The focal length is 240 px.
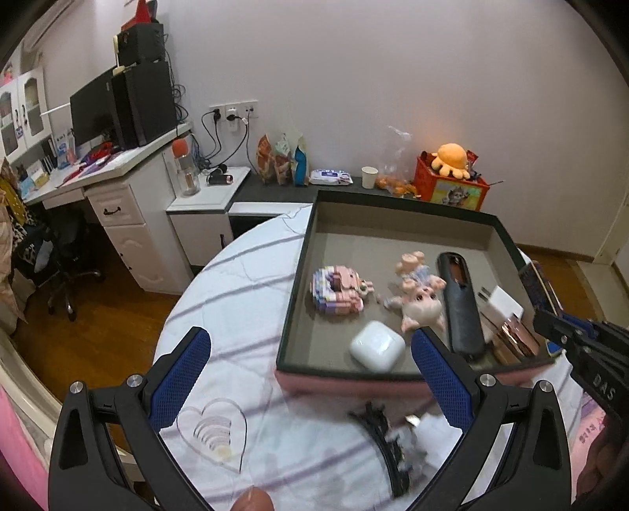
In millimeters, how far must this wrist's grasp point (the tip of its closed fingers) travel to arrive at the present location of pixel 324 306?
102

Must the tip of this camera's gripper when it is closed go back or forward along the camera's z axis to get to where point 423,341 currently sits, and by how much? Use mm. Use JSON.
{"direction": "back", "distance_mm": 36}

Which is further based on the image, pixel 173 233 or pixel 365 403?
pixel 173 233

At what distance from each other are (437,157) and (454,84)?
38.9 cm

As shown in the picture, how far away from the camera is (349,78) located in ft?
2.702

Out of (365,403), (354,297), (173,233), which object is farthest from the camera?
(173,233)

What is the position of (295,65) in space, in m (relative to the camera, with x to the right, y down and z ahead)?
(-0.056, -0.834, 0.798)

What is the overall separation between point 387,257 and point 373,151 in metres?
0.931

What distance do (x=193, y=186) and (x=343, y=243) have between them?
2.992 feet

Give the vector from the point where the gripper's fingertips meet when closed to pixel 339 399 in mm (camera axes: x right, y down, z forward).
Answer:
(26, 85, 49)

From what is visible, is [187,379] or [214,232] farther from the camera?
[214,232]

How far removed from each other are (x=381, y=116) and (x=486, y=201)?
2.666ft

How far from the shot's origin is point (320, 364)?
0.664 ft

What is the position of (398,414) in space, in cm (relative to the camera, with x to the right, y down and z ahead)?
(7.7, 13.4, 16.7)

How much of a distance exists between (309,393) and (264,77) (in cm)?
115.1

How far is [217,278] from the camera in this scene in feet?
0.915

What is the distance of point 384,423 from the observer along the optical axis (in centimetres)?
15.5

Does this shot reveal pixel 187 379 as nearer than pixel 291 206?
Yes

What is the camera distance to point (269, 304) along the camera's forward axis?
0.827ft

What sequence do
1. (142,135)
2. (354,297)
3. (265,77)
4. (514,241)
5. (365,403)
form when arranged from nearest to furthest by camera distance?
(365,403) → (354,297) → (142,135) → (265,77) → (514,241)

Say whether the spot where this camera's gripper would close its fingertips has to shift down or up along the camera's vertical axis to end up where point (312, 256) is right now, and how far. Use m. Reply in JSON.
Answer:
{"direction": "up", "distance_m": 0.037}

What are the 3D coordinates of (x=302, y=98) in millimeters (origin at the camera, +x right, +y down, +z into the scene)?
(-29, -714, 908)

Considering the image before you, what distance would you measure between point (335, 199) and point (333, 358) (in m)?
0.200

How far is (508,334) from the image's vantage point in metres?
0.168

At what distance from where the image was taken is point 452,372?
0.229 feet

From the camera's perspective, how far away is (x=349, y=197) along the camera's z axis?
1.019ft

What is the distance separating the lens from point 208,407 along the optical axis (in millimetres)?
168
